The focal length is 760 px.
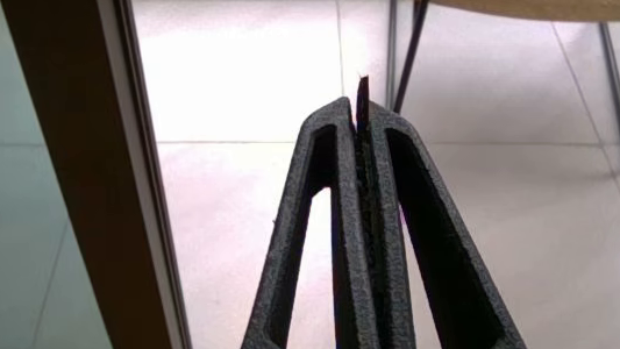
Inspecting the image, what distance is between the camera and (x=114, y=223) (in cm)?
73.2

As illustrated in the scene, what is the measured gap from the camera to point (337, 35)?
2007mm

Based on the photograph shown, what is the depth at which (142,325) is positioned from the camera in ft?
2.839

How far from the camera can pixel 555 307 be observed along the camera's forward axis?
1391 mm

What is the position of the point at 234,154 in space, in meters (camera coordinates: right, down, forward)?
(-0.174, -0.044, 1.708)

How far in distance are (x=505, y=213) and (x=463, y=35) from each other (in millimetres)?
619

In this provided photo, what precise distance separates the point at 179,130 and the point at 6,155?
106.3 centimetres

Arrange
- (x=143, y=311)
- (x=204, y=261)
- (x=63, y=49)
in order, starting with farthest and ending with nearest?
(x=204, y=261) → (x=143, y=311) → (x=63, y=49)

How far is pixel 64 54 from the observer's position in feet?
1.901

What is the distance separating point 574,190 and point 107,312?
3.600 feet

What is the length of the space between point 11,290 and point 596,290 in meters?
1.032

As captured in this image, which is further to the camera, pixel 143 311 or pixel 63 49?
pixel 143 311

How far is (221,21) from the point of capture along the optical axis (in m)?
2.044

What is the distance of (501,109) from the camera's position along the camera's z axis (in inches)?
70.60

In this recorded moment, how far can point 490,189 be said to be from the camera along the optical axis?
1.614m

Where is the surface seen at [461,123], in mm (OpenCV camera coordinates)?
(344, -115, 1760)

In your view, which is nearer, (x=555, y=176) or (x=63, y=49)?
(x=63, y=49)

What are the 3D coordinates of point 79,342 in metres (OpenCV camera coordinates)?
(-0.295, 0.215, 0.957)

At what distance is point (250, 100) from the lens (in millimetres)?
1832

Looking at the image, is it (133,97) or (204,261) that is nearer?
(133,97)

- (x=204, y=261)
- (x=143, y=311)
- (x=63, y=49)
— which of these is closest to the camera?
(x=63, y=49)

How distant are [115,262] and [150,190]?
86 millimetres

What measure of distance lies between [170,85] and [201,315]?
26.61 inches
